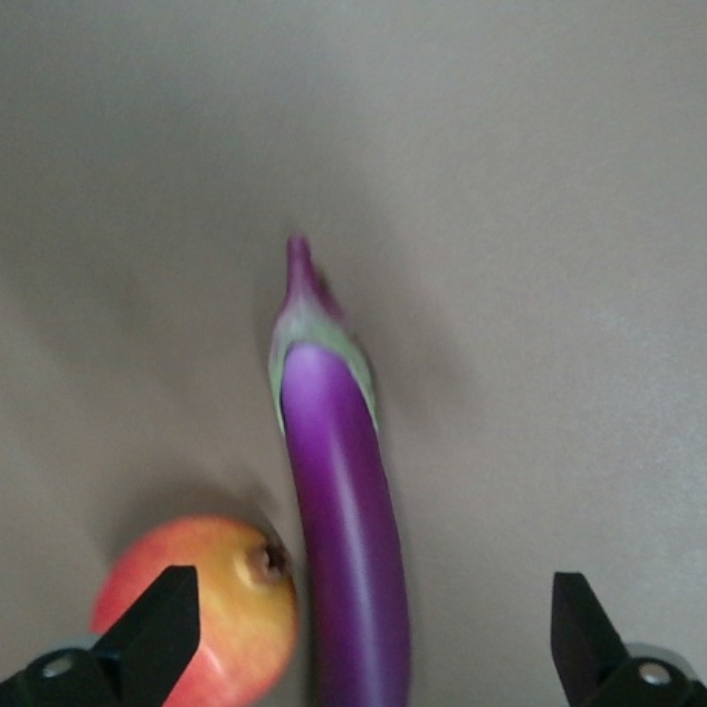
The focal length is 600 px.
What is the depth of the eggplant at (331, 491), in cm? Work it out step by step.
True size ≈ 3.5 cm
Edges: (296, 496), (388, 484)
Size in the image = √((388 - 296)² + (496 - 484)²) = 93 px
Distance from the camera = focal length · true size / size in the image = 600 · 3.5 / 93 = 22.6 cm
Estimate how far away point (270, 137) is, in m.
0.234
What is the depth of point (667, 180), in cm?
22.8
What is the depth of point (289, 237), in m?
0.241
